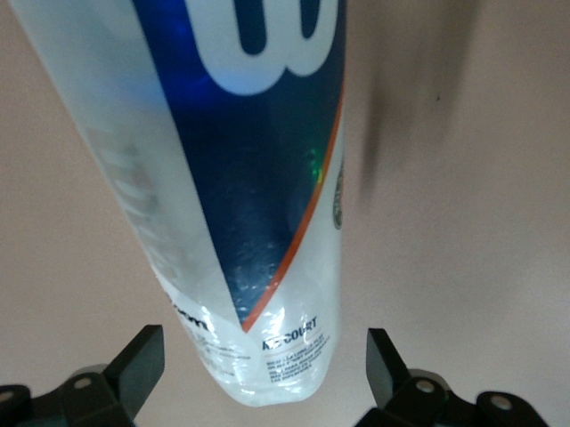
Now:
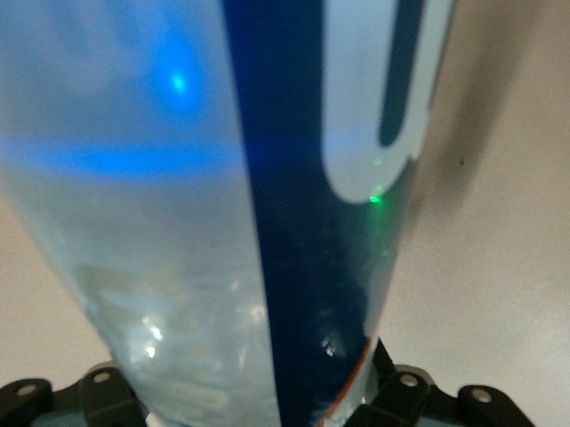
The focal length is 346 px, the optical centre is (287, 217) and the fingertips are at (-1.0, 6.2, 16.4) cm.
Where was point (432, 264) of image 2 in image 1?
[422, 196]
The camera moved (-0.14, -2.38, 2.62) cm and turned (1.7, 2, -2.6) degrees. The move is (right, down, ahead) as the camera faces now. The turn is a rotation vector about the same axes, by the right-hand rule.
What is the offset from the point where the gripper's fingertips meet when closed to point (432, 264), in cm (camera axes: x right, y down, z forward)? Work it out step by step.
In image 1: (422, 196)
Lens distortion: small
With the camera's turn undone = (422, 196) rotated by (-1.7, -2, 2.6) degrees = (409, 212)
Parallax in y = 212 - 264 = -52 px
Pixels from centre = 212 - 217 = -5 px
Depth = (focal length * move down - pixels from centre * move ahead) / parallax = (346 * (-2.38) - (-5) * 2.62) / (-52) = (-823.48 - (-13.1)) / (-52) = -810.38 / (-52) = 15.6 cm
Right of the camera = (x - centre x) * depth / focal length = (432 - 287) * 15.6 / 346 = 6.5 cm
Down from the camera = (y - centre y) * depth / focal length = (264 - 217) * 15.6 / 346 = 2.1 cm
From the fingertips = (right, down, depth) - fingertips = (6.5, 2.1, 15.6) - (-1.0, 6.2, 16.4) = (7.5, -4.1, -0.8) cm
Would closing now pinch that exact spot? no
